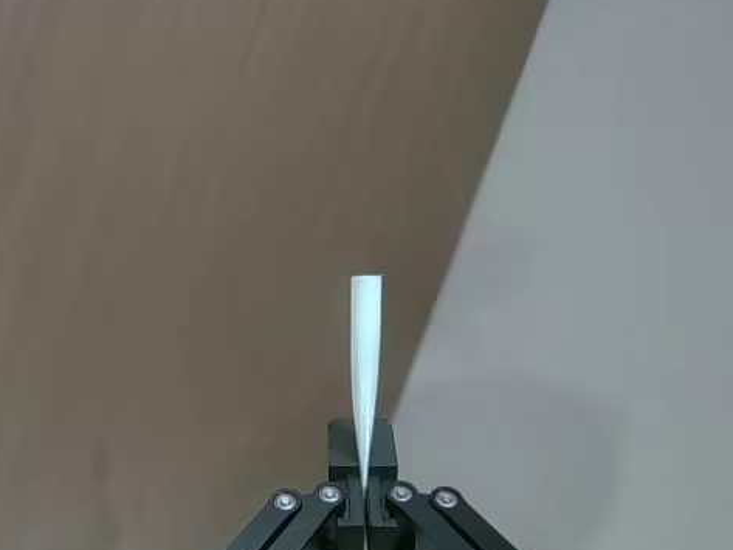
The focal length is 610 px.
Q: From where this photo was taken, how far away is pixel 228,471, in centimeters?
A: 51.8
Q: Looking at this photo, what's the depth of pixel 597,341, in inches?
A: 23.4
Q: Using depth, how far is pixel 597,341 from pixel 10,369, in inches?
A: 19.7
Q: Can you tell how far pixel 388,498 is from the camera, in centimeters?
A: 15.9
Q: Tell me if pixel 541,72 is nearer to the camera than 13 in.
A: no
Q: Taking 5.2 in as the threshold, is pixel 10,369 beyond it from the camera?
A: yes
